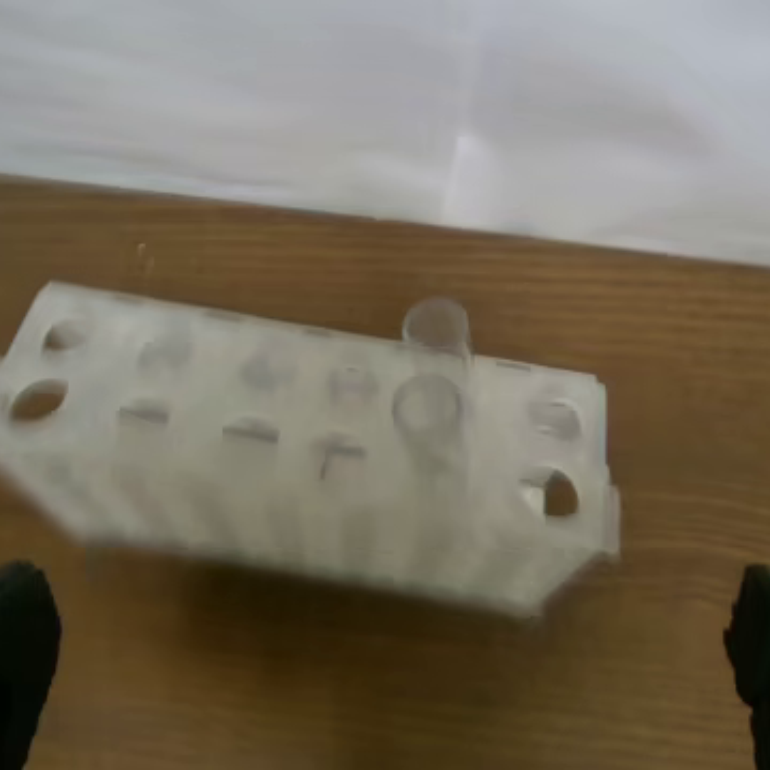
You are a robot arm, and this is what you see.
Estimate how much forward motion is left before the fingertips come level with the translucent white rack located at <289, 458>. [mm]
About 94 mm, forward only.
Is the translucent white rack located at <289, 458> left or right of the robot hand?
The translucent white rack located at <289, 458>? left.
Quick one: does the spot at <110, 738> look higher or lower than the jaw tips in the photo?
The spot at <110, 738> is lower in the photo.
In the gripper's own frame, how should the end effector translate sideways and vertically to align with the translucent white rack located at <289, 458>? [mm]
It's 31 mm to the left and 38 mm down in the gripper's frame.
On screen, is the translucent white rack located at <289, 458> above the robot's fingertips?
Yes.
